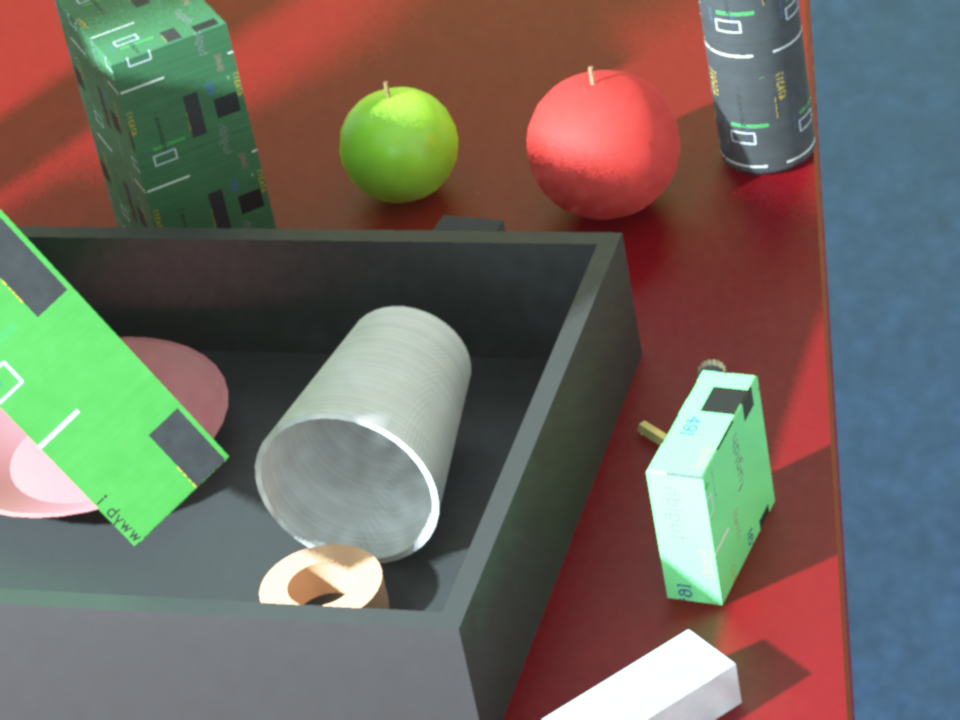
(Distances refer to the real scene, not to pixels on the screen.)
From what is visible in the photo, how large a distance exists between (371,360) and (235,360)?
0.613 feet

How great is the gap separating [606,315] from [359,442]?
5.38 inches

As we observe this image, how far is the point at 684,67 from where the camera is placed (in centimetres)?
176.6

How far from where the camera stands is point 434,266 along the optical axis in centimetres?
152.4

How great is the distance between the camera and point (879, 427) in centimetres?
281.5

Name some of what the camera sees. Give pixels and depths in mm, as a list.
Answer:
- cup [356,464]: 1467 mm

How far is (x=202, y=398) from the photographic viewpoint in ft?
5.042

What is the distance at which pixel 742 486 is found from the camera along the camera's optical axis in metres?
1.373

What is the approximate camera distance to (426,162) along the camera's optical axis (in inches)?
65.37

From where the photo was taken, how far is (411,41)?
1.848m

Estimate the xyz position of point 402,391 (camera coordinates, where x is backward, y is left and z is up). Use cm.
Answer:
(-140.3, 3.6, -1.5)

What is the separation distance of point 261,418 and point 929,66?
1.930 m

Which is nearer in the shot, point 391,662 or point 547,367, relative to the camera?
point 391,662

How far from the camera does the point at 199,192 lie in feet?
5.315

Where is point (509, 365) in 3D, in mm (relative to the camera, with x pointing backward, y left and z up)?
(-1542, -15, -3)

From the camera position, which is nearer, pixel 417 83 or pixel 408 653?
pixel 408 653

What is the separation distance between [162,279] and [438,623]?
37.7 centimetres

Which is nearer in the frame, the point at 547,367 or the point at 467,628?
the point at 467,628
